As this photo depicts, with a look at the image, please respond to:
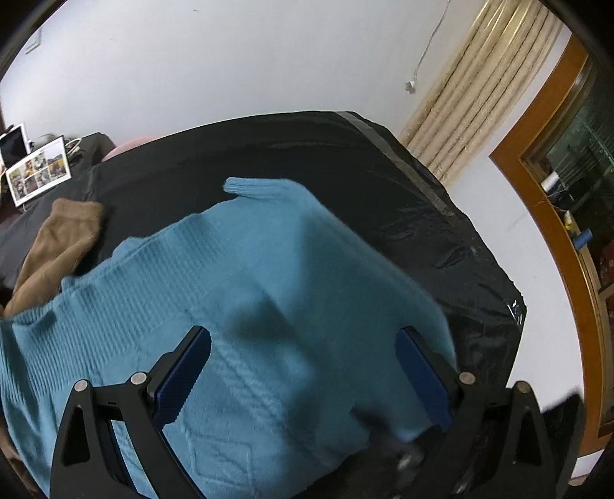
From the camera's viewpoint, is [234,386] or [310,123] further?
[310,123]

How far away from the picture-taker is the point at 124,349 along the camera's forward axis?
16.2 centimetres

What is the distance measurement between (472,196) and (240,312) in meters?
1.194

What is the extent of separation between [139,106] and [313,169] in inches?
29.69

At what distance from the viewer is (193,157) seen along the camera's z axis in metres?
0.306

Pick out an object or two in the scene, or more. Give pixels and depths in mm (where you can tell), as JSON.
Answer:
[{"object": "brown fuzzy garment", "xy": [57, 238]}, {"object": "blue knitted sweater", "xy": [268, 291], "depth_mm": 218}]

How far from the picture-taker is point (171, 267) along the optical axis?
0.210 m

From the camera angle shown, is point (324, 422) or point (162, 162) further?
point (162, 162)

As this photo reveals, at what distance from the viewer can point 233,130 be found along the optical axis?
1.177 ft

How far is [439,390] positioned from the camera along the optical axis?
2.47 inches

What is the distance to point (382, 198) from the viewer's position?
0.367 m

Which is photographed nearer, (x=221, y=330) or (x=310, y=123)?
(x=221, y=330)

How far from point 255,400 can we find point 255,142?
0.365 metres

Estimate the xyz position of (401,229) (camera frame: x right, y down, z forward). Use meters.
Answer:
(0.156, -0.051, 0.344)

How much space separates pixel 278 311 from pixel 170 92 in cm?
85.8

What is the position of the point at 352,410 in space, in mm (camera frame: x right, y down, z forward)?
(43, 127, 170)

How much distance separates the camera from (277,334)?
0.660ft

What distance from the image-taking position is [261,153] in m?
0.343
